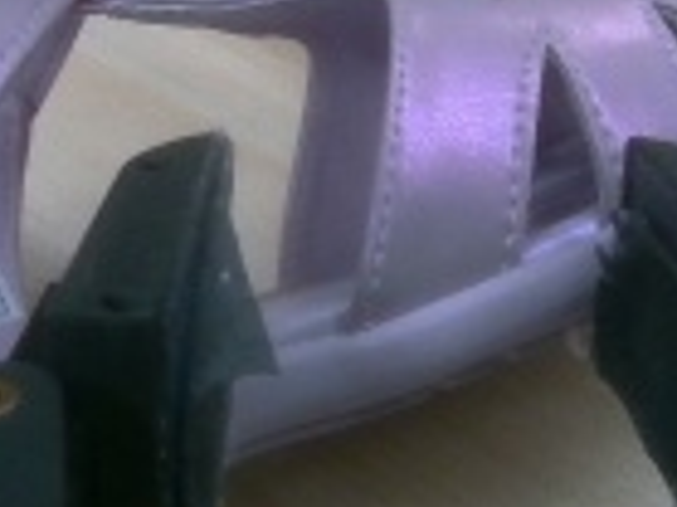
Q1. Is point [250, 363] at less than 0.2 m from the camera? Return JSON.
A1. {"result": true}

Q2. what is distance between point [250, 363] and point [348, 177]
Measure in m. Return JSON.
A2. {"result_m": 0.024}

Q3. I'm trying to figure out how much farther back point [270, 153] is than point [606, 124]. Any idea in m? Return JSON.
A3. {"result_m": 0.095}

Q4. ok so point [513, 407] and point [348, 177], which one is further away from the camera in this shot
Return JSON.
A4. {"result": "point [513, 407]"}

